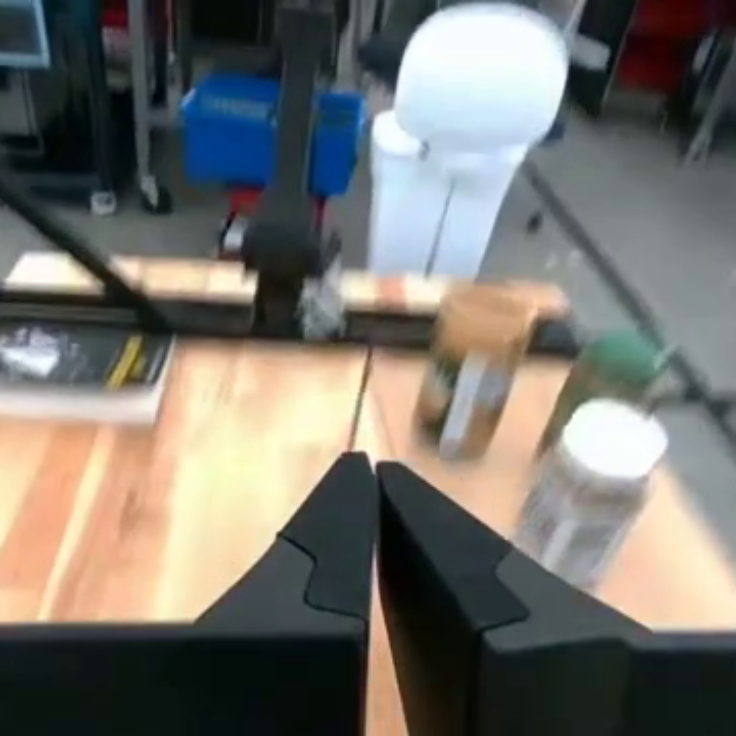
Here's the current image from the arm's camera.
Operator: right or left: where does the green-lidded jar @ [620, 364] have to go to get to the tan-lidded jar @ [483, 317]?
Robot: left
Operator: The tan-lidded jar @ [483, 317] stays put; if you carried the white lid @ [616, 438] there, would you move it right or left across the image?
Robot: left
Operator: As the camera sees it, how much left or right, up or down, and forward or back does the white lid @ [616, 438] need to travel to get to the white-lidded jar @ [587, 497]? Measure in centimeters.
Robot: left: 1.2 cm, down: 3.0 cm, forward: 0.4 cm
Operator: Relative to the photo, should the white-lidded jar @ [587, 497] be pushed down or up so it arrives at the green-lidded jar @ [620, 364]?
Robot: up
